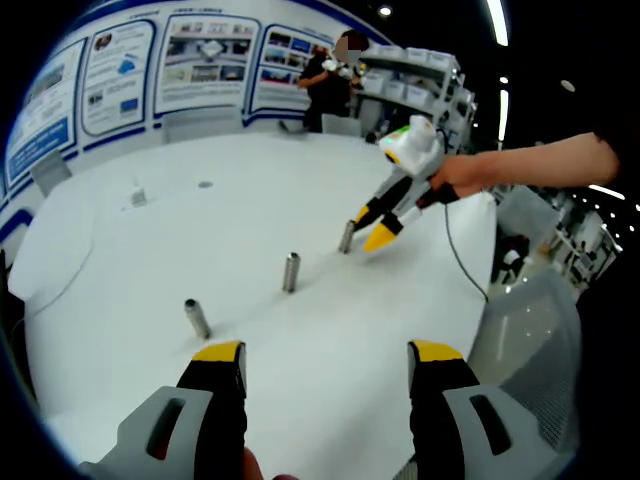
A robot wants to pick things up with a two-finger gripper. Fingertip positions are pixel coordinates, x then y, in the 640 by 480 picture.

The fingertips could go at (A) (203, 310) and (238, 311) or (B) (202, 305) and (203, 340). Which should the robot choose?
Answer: B

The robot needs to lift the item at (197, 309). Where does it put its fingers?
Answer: [[183, 330], [215, 314]]

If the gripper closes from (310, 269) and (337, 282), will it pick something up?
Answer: No

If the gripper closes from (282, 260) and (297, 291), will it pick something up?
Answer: Yes

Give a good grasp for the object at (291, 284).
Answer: [[283, 265], [300, 285]]

